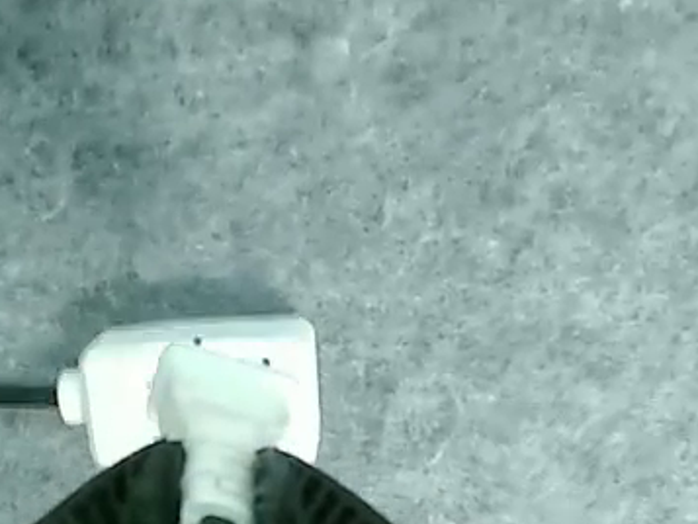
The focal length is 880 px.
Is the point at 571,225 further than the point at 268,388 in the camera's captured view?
Yes

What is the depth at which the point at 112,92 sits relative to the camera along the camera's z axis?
18.4cm

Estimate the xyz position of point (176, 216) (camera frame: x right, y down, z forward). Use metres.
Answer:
(-0.037, -0.010, 0.190)

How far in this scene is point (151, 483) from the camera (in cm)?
11.4

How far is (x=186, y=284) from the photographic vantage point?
193 mm

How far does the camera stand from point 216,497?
0.116 metres

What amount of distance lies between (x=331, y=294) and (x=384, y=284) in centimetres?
1.2

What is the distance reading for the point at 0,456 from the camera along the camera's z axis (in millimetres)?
200

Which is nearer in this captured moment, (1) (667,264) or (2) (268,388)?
(2) (268,388)

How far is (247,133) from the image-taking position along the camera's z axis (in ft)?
0.612

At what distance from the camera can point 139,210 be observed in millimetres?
189

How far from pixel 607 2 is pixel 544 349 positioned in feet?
0.238

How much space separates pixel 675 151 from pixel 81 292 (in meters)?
0.130

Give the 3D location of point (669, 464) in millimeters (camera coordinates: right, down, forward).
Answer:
(73, 46, 205)

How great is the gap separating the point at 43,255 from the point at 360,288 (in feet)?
0.230

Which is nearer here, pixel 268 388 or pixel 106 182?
pixel 268 388

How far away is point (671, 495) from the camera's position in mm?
207
